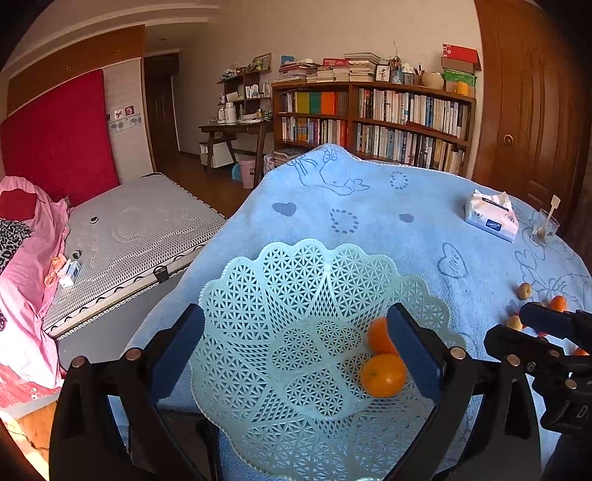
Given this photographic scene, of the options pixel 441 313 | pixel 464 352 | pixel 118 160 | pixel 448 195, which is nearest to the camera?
pixel 464 352

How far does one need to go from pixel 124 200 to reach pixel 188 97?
3.318m

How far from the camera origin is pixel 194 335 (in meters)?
0.094

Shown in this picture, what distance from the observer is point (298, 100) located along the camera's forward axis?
1.685m

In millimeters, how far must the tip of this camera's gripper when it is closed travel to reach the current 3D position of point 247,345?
77

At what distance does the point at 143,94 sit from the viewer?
2.261 metres

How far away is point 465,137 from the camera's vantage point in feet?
3.002

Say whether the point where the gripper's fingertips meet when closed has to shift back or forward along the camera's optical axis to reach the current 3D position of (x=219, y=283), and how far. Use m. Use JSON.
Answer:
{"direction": "forward", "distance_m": 0.041}

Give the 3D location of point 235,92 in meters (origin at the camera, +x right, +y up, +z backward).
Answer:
(-0.734, 1.879, -2.332)

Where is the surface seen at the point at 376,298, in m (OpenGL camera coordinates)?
(0.086, -0.058, -0.221)

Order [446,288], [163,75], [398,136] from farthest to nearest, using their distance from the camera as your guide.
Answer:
[163,75]
[398,136]
[446,288]

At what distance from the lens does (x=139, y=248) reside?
35.39 inches

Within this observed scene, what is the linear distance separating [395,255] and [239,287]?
0.220 m

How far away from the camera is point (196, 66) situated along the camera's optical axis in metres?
2.875

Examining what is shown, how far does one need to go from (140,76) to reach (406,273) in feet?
12.691

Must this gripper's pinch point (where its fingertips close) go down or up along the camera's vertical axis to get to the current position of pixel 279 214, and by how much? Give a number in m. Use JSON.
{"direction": "up", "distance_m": 0.071}

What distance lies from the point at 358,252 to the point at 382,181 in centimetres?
33.4

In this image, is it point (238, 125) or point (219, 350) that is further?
point (238, 125)

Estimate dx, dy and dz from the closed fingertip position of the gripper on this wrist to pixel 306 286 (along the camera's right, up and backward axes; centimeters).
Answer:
(1.3, -0.9, -9.8)

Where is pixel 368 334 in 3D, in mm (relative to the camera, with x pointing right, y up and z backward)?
(67, -83, -187)

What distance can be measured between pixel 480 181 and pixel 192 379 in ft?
5.434

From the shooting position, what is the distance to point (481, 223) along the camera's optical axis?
33.9cm

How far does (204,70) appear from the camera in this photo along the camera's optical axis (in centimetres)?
274.3

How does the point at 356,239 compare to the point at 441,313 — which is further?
the point at 356,239

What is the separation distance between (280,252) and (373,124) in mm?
1471

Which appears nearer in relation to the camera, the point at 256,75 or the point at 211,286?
the point at 211,286

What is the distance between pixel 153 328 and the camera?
162mm
